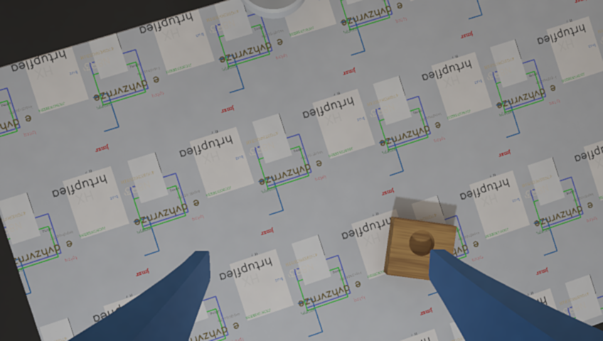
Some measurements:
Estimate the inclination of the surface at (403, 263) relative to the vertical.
90°
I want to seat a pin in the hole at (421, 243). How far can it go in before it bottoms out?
1.0 centimetres
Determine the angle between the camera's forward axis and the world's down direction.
3°
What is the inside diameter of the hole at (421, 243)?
3.1 centimetres
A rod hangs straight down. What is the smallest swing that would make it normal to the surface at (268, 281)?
0°
